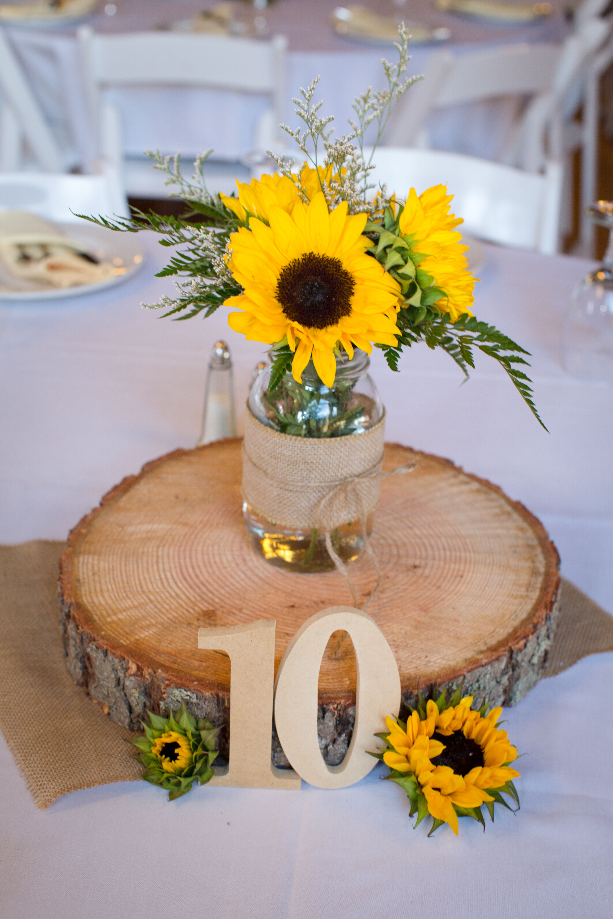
Checking: how far is the salt shaker at x=219, y=398 from my camera right now?
Answer:
About 102.3 cm.
Need the farther of the bouquet of sunflowers and the wooden tree slab from the camera.
Answer:
The wooden tree slab.
Which is further off, the spot at pixel x=47, y=467 or the burlap wrap on jar at x=311, y=475?
Answer:
The spot at pixel x=47, y=467.
Give me the range from the camera to the twine bow on jar at x=345, y=490.
Answer:
About 83.2 cm.
Camera-wise, the glass mason jar at x=312, y=423 or the spot at pixel x=144, y=269, which is closer?
Answer:
The glass mason jar at x=312, y=423.
